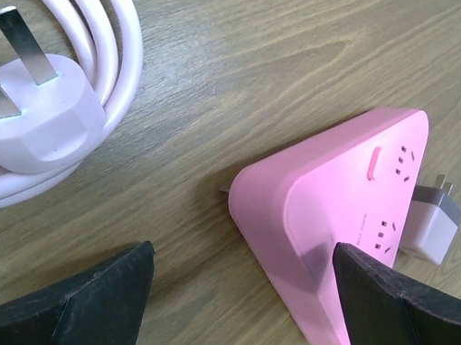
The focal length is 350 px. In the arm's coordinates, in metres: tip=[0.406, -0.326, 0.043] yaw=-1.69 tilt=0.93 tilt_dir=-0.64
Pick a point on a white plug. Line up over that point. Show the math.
White plug: pixel (35, 115)
Spot straight below the gripper: (214, 239)
Gap right in the picture ≈ -0.072 m
Gap up in the picture ≈ 0.049 m
Picture right, in the arm's axes = (cos(yaw), sin(yaw)) = (cos(-1.69), sin(-1.69)) = (-0.119, -0.993)
Picture up, in the arm's axes = (-sin(yaw), cos(yaw)) = (0.993, -0.119)
Move = gap right · picture right + gap up · picture up = -0.072 · (-0.119, -0.993) + 0.049 · (0.993, -0.119) = (0.057, 0.066) m
Goal = tip + move = (0.406, -0.326) + (0.057, 0.066) = (0.463, -0.260) m
Distance to move = √(0.057² + 0.066²) = 0.087 m
Lined up before the move (within 0.02 m)? 0.087 ≥ 0.02, so no
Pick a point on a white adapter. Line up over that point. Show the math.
White adapter: pixel (433, 219)
Spot straight below the gripper: (214, 239)
Gap right in the picture ≈ 0.149 m
Gap up in the picture ≈ 0.000 m
Picture right, in the arm's axes = (cos(yaw), sin(yaw)) = (cos(-1.69), sin(-1.69)) = (-0.119, -0.993)
Picture up, in the arm's axes = (-sin(yaw), cos(yaw)) = (0.993, -0.119)
Move = gap right · picture right + gap up · picture up = 0.149 · (-0.119, -0.993) + 0.000 · (0.993, -0.119) = (-0.018, -0.148) m
Goal = tip + move = (0.406, -0.326) + (-0.018, -0.148) = (0.388, -0.474) m
Distance to move = √((-0.018)² + (-0.148)²) = 0.149 m
Lined up before the move (within 0.02 m)? 0.149 ≥ 0.02, so no
